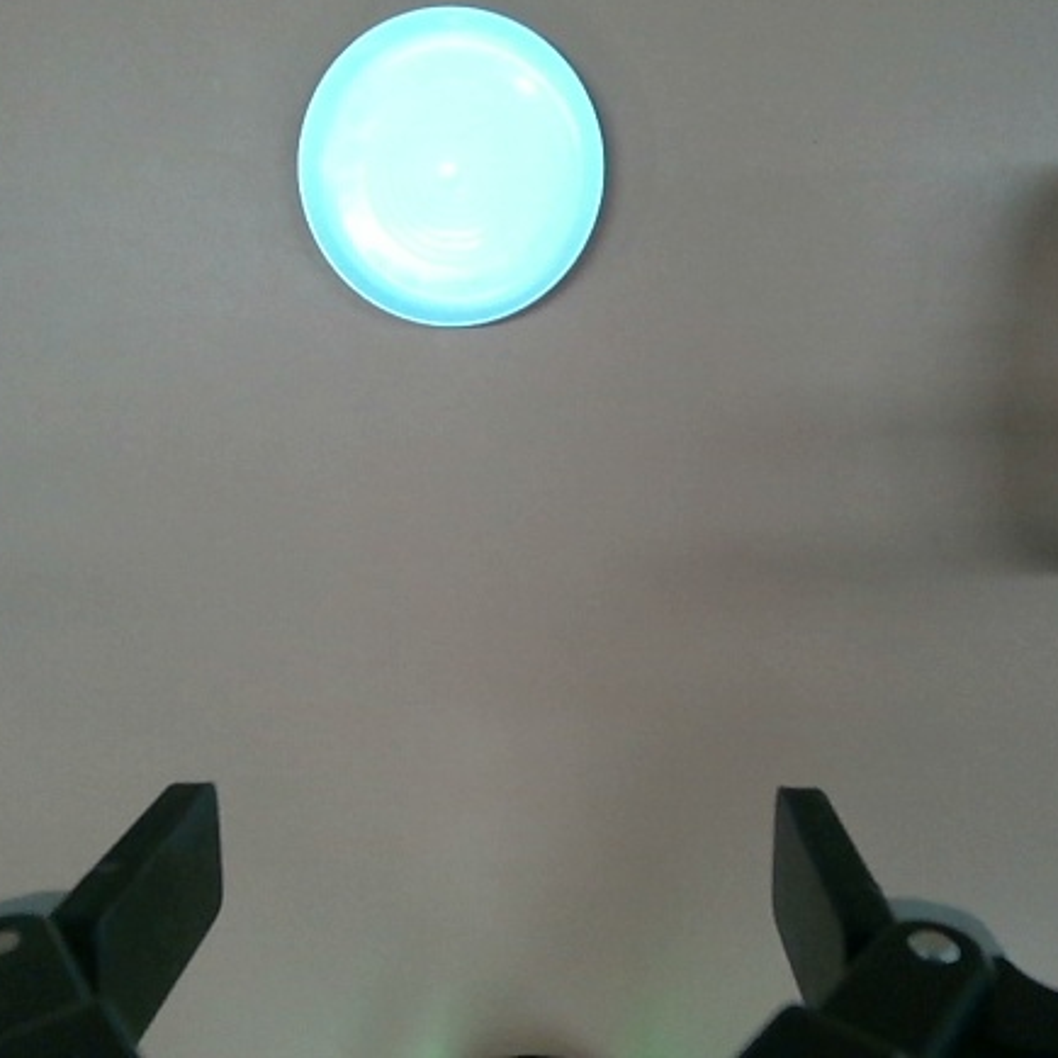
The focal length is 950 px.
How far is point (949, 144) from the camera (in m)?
0.57
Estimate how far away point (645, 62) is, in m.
0.57
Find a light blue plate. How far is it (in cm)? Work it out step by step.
Pixel: (453, 156)
Edges: (452, 8), (452, 324)
Apparent span = 324 - 8 = 316 px
Physical span ≈ 18.6 cm
Distance = focal length · physical span / apparent span = 950 · 18.6 / 316 = 55.9 cm
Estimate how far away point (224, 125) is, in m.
0.58
